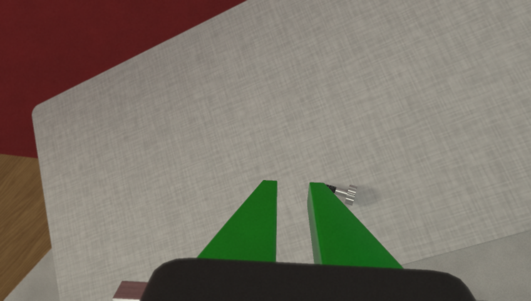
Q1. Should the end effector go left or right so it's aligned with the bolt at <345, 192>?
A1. right

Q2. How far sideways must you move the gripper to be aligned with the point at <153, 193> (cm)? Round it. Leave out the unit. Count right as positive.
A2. -12

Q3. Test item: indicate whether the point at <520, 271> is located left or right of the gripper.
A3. right

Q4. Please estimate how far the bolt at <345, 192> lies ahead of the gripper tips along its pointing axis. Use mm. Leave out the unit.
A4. 81

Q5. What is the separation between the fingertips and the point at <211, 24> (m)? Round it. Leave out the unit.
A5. 0.21

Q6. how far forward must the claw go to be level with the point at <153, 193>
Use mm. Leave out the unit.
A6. 119

